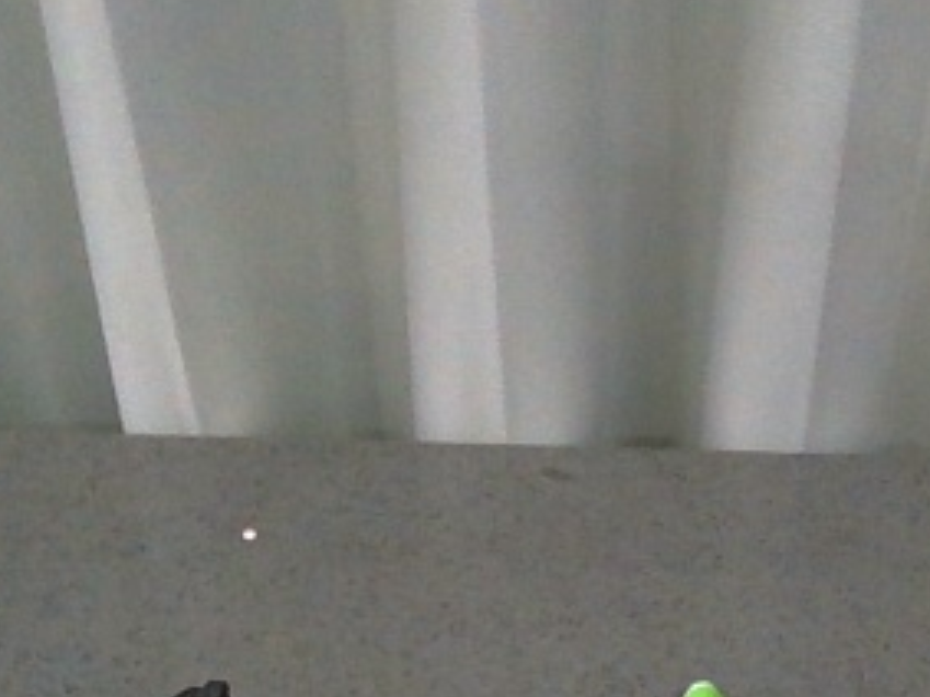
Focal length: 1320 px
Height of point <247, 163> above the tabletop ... 13.6 centimetres
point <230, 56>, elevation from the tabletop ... 18.6 centimetres
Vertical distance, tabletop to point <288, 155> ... 13.6 centimetres
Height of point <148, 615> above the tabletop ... 0.0 centimetres
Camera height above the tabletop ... 33.5 centimetres
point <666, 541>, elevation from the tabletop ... 0.0 centimetres
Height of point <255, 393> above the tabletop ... 1.7 centimetres
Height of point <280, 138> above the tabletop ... 14.4 centimetres
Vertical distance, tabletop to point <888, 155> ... 15.7 centimetres
